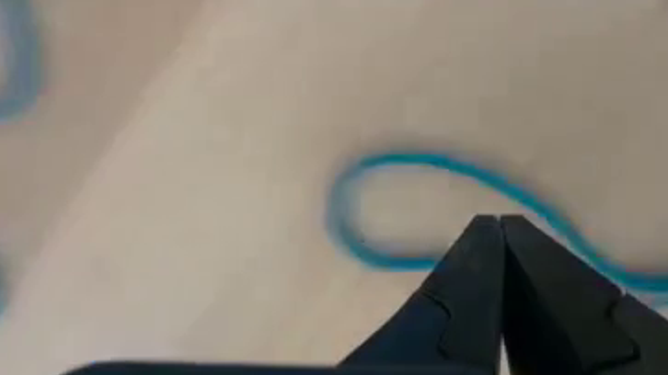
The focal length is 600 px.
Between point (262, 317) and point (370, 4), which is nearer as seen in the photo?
point (370, 4)

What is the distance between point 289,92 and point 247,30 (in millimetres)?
17

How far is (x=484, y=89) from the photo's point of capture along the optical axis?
12.6 centimetres

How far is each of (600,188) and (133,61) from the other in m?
0.113

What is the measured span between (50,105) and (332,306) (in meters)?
0.086

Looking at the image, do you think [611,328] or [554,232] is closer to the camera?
[611,328]

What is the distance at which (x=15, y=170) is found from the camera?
0.552 feet

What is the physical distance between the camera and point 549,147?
12.6 centimetres

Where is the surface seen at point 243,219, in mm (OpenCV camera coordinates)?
(-22, 8, 154)

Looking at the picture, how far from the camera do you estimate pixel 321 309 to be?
156 mm

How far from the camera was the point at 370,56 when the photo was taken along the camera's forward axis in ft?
0.431

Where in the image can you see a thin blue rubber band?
[569, 243]

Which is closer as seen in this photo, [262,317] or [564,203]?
[564,203]

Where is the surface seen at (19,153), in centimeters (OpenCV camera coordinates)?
(-8.0, -0.9, 16.6)

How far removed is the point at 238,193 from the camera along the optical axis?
15.2cm

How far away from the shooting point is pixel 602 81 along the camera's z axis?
11.8 cm

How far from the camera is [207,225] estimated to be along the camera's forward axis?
15.7cm

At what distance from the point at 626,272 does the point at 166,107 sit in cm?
11.5
